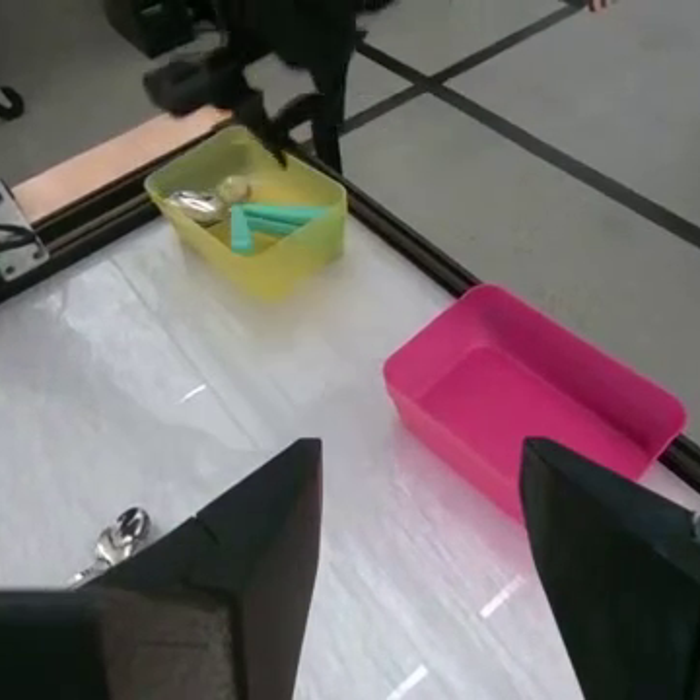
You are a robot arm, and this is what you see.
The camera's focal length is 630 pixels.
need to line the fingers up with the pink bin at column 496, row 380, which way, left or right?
right
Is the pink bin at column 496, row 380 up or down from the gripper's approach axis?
down
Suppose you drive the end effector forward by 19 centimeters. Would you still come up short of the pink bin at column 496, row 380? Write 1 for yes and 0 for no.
1
